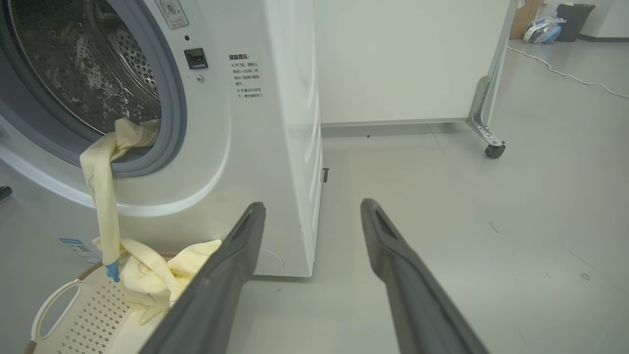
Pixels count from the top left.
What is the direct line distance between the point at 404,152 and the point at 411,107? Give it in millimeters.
183 mm.

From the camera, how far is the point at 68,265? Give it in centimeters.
63.6 cm.

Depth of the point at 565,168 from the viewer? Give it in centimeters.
77.9 cm.

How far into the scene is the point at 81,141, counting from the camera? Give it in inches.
16.2 in.

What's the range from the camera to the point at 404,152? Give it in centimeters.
92.1 cm.

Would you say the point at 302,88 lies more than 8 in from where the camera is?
Yes.

